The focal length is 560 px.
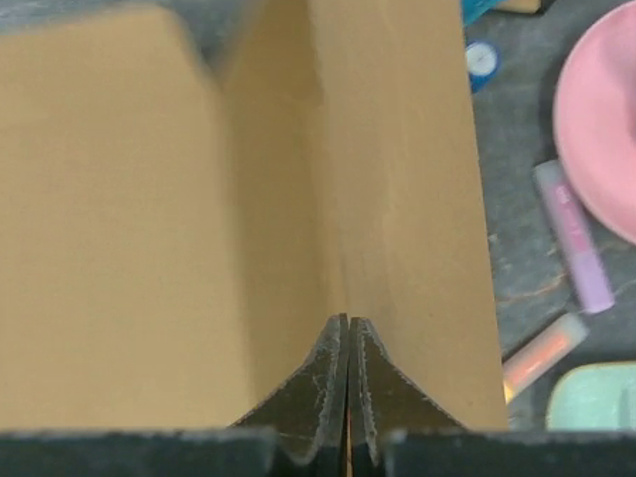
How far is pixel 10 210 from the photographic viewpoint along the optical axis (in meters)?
0.362

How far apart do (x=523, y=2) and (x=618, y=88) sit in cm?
9.9

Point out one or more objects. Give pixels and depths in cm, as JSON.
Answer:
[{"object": "cardboard", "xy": [388, 123], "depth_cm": 17.1}]

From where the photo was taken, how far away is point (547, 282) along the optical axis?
409mm

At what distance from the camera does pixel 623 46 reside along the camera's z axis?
409mm

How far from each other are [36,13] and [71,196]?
0.533 feet

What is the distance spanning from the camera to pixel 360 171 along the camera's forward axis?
6.57 inches

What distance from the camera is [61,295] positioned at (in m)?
0.357

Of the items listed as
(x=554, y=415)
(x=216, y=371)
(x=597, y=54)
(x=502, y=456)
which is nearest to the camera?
(x=502, y=456)

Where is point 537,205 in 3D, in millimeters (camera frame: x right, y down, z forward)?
(169, -25, 415)

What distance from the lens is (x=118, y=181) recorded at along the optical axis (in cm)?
36.2

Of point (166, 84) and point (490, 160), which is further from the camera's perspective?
point (490, 160)

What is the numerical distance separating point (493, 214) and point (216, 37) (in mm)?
249

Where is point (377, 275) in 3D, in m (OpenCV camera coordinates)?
(0.018, 0.011, 0.162)

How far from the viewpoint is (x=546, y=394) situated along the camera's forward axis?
401 mm

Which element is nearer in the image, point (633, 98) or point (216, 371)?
point (216, 371)

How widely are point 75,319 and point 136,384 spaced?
0.056 m

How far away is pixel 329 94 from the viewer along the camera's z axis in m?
0.169
